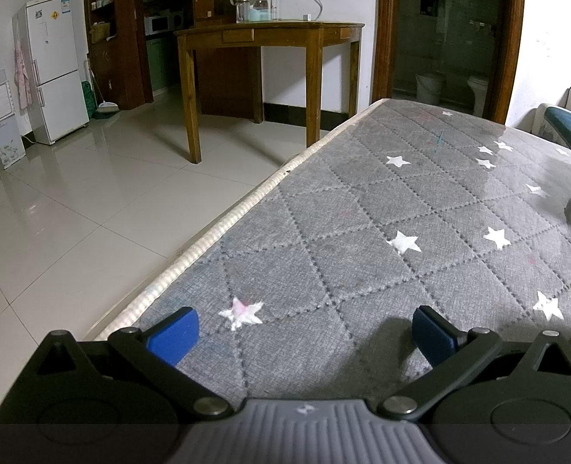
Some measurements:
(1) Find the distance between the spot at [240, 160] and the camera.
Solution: 177.9 cm
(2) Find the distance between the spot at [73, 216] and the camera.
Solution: 139.6 cm
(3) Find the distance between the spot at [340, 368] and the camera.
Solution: 13.4 cm
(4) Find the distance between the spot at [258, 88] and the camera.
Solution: 213.7 cm
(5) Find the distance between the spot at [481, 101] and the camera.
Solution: 215.7 cm
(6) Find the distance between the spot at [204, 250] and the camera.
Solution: 19.9 cm
